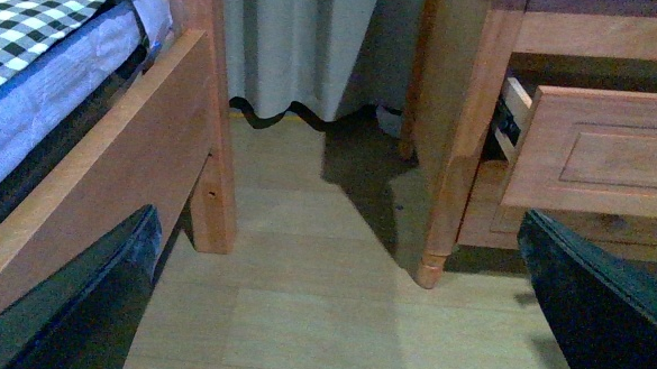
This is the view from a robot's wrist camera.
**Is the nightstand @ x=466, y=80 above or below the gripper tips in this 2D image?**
Above.

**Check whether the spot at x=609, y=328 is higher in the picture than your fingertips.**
No.

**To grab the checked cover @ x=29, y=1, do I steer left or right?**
Left.

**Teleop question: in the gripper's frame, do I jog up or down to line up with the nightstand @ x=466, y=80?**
Down.

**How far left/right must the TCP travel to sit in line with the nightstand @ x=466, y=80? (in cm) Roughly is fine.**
Right: 18 cm.

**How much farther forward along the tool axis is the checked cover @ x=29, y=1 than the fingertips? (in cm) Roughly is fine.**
Roughly 25 cm.

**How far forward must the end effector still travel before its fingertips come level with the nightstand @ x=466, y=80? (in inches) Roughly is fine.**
Roughly 15 in.

